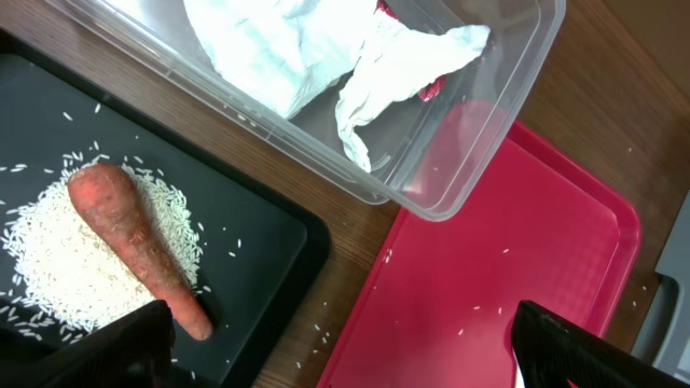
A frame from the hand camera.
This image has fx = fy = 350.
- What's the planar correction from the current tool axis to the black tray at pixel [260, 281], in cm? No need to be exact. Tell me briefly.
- Move 7 centimeters to the left and 12 centimeters down.
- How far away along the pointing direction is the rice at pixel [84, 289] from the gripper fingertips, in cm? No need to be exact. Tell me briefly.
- 12 centimeters forward.
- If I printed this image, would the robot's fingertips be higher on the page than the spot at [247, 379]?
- Yes.
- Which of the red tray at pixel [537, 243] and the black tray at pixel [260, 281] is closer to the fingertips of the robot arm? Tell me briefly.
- It would be the black tray.
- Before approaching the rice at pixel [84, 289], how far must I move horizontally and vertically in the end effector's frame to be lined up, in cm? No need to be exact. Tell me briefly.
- Go 19 centimeters to the left and 10 centimeters down.
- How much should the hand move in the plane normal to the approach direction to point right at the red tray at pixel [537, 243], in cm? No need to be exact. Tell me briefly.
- Move 21 centimeters to the right and 14 centimeters down.
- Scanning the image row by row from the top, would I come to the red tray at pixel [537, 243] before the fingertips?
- Yes.
